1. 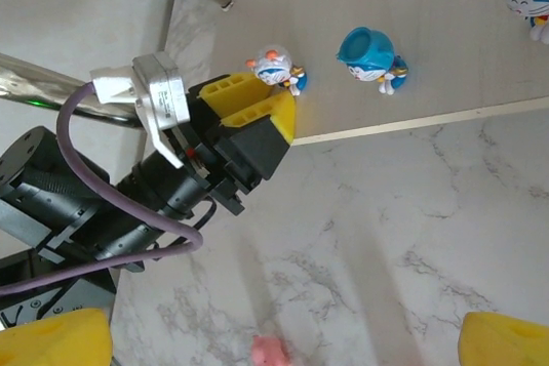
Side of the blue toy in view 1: right.
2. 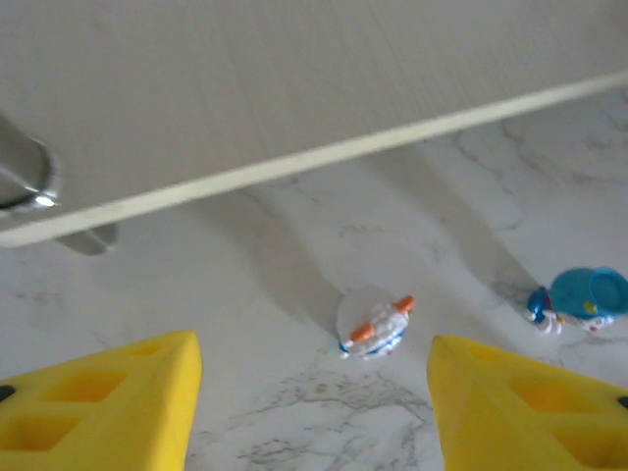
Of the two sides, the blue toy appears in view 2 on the right.
